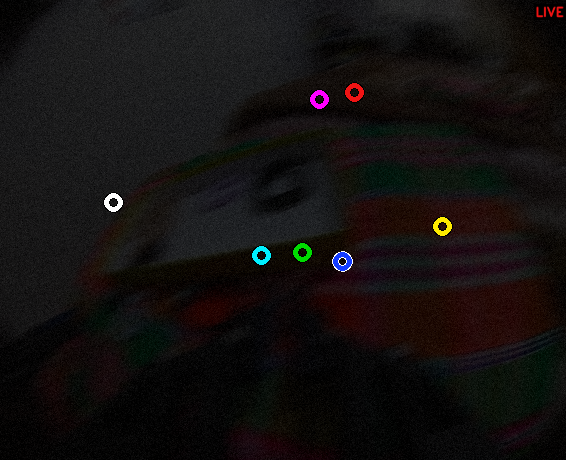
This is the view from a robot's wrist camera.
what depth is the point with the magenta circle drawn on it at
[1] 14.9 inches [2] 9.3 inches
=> 1
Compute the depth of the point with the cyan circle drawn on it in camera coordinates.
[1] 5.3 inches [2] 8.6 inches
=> 1
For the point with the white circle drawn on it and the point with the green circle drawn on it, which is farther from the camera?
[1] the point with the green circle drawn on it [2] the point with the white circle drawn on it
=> 2
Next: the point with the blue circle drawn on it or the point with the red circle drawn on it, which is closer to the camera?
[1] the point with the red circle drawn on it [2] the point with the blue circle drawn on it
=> 2
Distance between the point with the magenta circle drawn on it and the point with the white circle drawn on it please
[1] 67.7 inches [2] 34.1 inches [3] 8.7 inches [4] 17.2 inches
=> 2
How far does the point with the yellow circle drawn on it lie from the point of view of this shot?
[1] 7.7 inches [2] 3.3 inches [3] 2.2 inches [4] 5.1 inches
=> 4
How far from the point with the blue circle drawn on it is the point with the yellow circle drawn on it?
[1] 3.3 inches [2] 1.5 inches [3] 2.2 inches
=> 1
